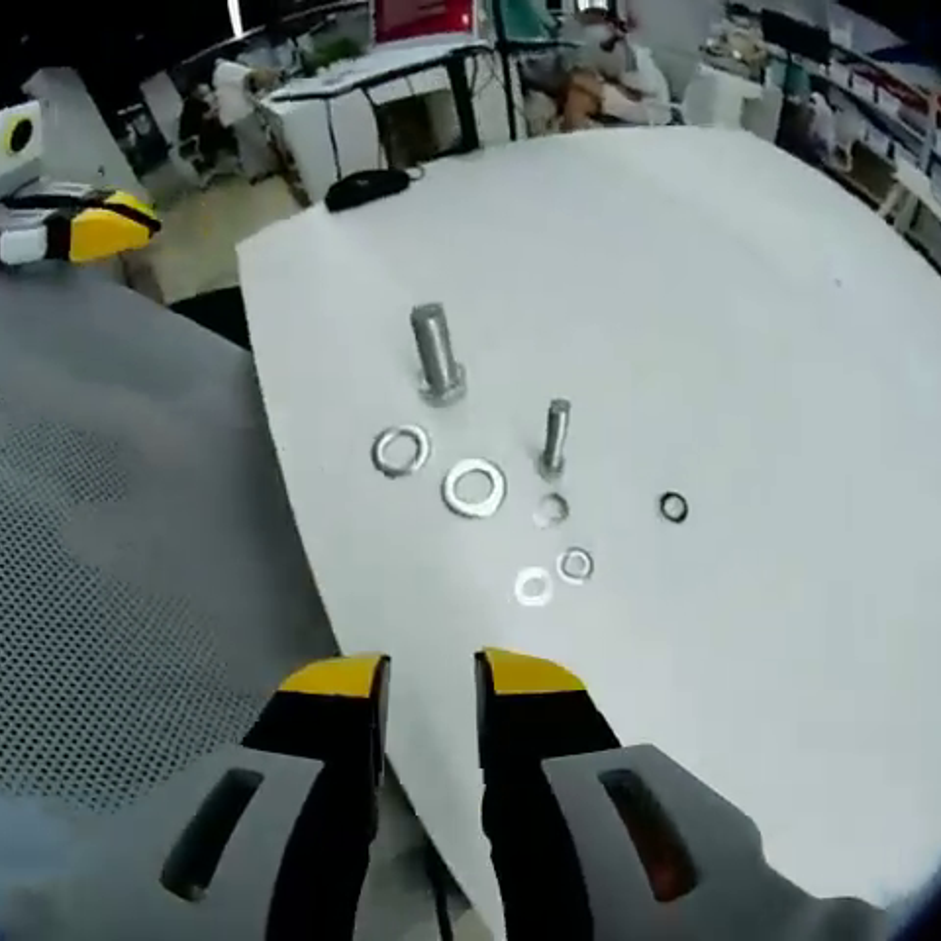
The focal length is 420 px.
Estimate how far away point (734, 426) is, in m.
0.211
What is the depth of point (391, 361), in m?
0.295
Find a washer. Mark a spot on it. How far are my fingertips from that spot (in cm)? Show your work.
Where the fingertips would meet: at (445, 642), depth ~ 12.8 cm
Washer: at (473, 465), depth ~ 24.0 cm
Forward = object depth - fingertip depth = 24.0 - 12.8 = 11.2 cm
Right of the fingertips ~ 2.5 cm
Down from the fingertips ~ -6.0 cm
Straight-line distance = sqrt(forward**2 + right**2 + down**2) = sqrt(11.2**2 + 2.5**2 + (-6.0)**2) = 12.9 cm
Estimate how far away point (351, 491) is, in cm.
25.0
